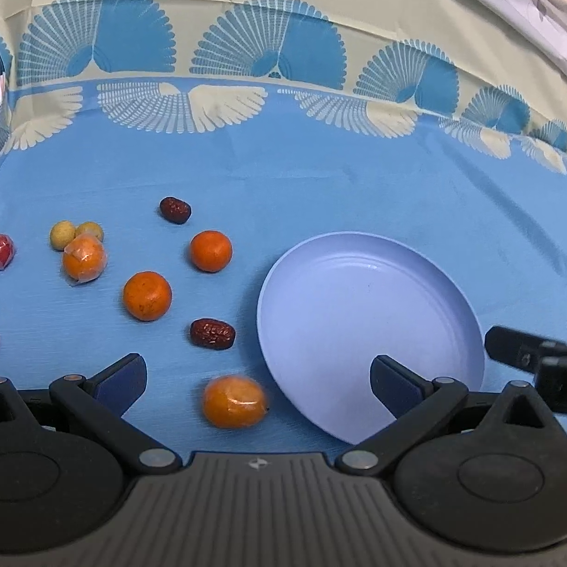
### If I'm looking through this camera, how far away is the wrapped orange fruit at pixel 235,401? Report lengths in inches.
9.3 in

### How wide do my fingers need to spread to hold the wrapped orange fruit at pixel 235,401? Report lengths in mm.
50 mm

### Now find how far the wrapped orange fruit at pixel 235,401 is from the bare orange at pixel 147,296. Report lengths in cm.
11.3 cm

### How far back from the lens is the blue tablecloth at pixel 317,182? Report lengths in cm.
43.2 cm

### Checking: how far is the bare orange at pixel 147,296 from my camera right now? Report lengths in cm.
27.6 cm

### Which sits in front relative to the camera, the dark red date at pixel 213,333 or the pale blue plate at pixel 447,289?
the dark red date

